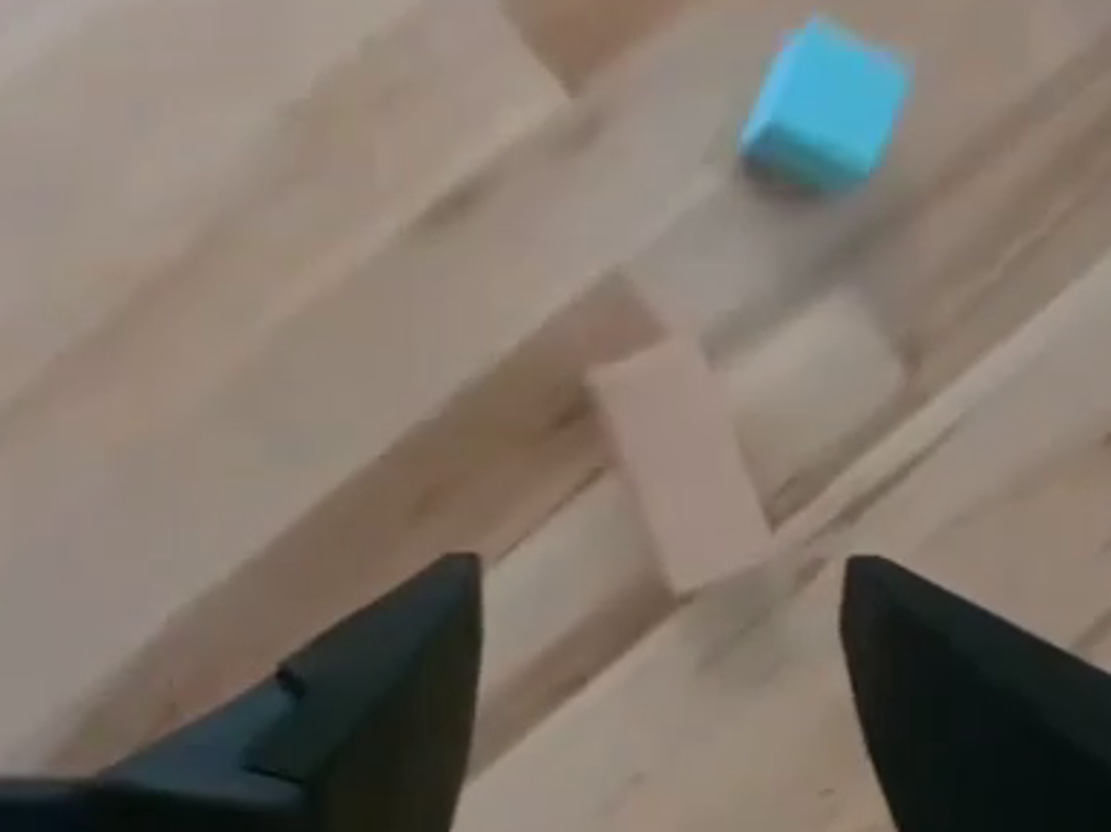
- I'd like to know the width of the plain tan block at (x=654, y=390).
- 3.0 centimeters
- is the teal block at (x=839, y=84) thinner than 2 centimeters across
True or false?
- False
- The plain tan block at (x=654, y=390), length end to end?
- 6.1 centimeters
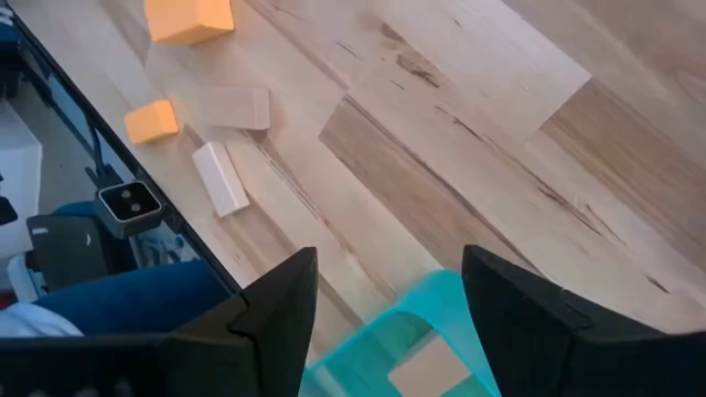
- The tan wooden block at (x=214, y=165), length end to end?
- 6.1 centimeters
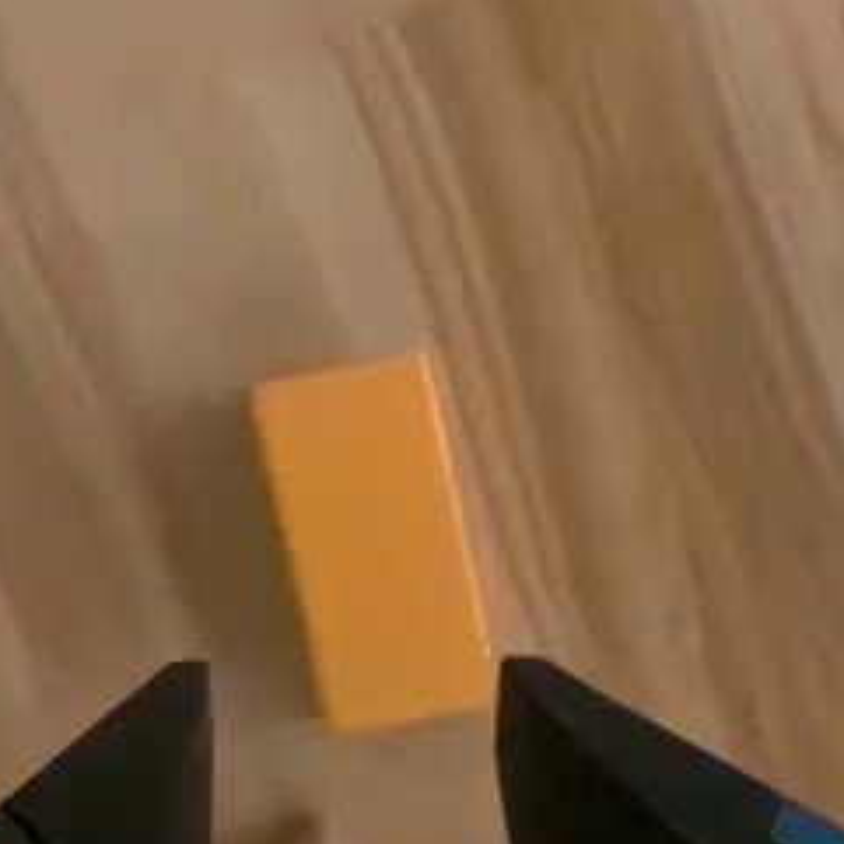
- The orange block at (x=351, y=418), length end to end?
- 6.0 centimeters
